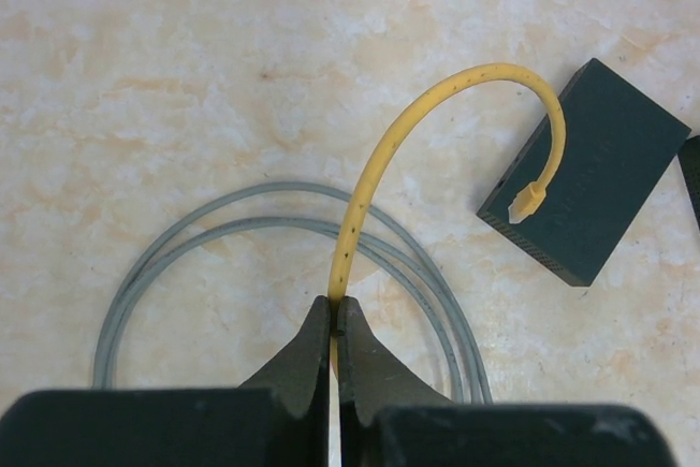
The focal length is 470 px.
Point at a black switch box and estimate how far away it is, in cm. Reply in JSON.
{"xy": [625, 135], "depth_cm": 36.7}
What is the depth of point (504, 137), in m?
0.388
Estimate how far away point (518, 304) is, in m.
0.375
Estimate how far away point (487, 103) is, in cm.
39.0
